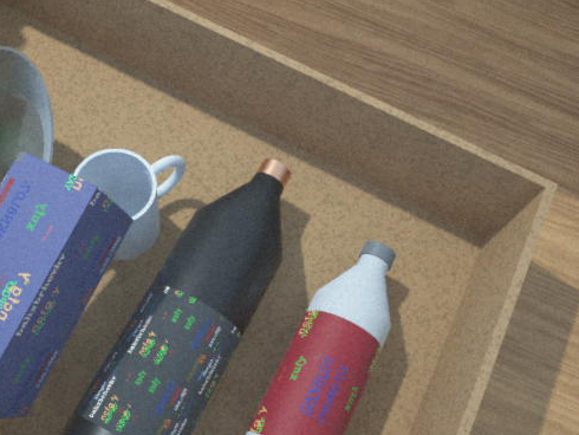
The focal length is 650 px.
Operator: is the box seen at (13, 293) further away than 20cm from cam
Reply YES or NO.
Robot: YES.
Operator: For this image, determine the depth of the plate seen at (0, 127). Tell me briefly.
Robot: I'd estimate 57.9cm.
Operator: Could you check which is nearer to the camera, the spot at (59, 71) or the spot at (526, 85)? Tell me briefly.
Robot: The spot at (59, 71) is closer.
Operator: whats closer to the camera the spot at (101, 71) or the spot at (210, 410)
Tell me briefly.
Robot: That would be the spot at (210, 410).
Operator: Depth estimate for the spot at (415, 369), please. Tell me briefly.
Robot: Maybe 59.8cm.
Operator: More than 200cm between the camera and the spot at (356, 186)? Reply YES or NO.
Robot: NO.
